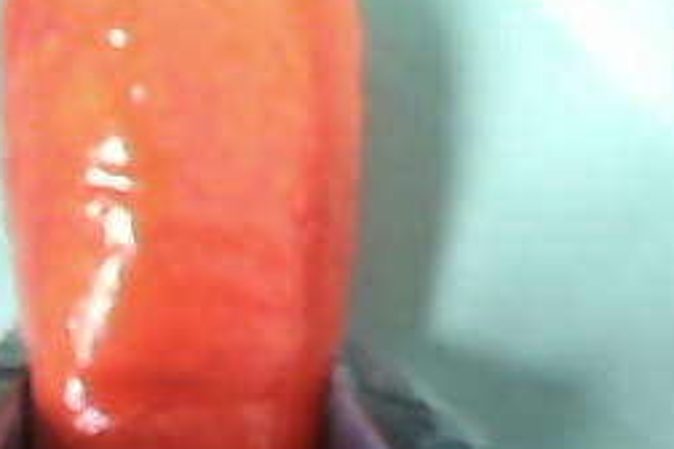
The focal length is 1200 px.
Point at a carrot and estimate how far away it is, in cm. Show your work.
Position in the image: (177, 30)
Edges: (22, 331), (340, 321)
Size in pixels = sqrt((340 - 22)^2 + (331 - 321)^2) = 318 px
Physical size: about 3.1 cm
Depth = focal length * physical size / size in pixels = 1200 * 3.1 / 318 = 11.7 cm
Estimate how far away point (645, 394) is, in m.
0.133
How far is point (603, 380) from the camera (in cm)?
13.4
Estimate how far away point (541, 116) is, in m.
0.144
